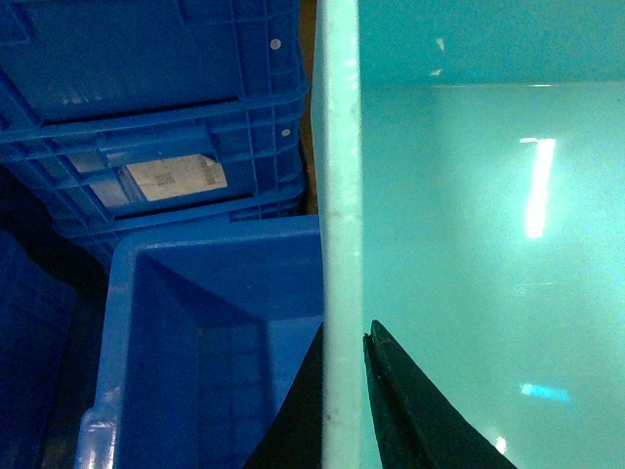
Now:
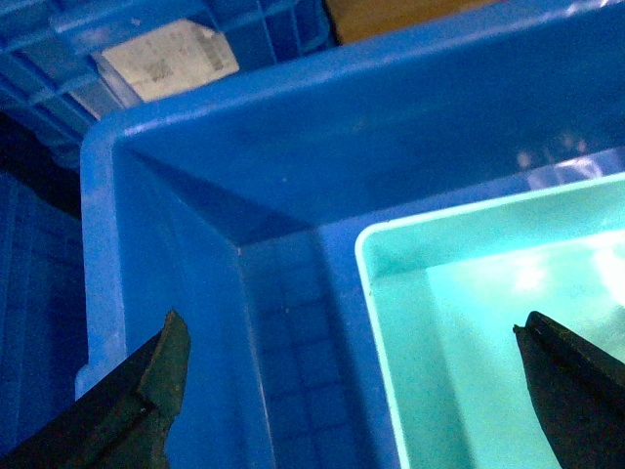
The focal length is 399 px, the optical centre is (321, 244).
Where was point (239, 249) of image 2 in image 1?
[200, 331]
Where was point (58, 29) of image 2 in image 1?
[101, 149]
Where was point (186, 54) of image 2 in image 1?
[188, 171]
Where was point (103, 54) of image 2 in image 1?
[126, 165]
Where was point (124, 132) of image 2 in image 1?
[147, 246]
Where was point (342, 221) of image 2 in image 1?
[284, 320]
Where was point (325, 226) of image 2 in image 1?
[271, 322]
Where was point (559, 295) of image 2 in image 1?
hidden
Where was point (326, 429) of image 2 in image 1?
out of view
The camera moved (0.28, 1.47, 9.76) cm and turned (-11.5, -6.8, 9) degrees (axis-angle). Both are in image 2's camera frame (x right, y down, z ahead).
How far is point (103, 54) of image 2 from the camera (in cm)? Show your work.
In image 1: (126, 165)
Lens distortion: small
Corrected for the turn = (126, 165) rotated by (11.5, 6.8, -9) degrees = (157, 113)
Parallax in y = 113 − 54 = 59 px
Pixels from centre = 113 − 244 = -131 px
Depth = (focal length × move down − pixels from centre × move ahead) / parallax = (399 × 1.47 − (-131) × 9.76) / 59 = (586.53 − (-1278.56)) / 59 = 1865.09 / 59 = 31.6 cm
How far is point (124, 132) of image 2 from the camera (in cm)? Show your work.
In image 1: (147, 246)
Lens distortion: small
Corrected for the turn = (147, 246) rotated by (11.5, 6.8, -9) degrees = (195, 190)
Parallax in x = 195 − 124 = 71 px
Pixels from centre = 195 − 321 = -126 px
Depth = (focal length × move right − pixels from centre × move ahead) / parallax = (399 × 0.28 − (-126) × 9.76) / 71 = (111.72 − (-1229.76)) / 71 = 1341.48 / 71 = 18.9 cm
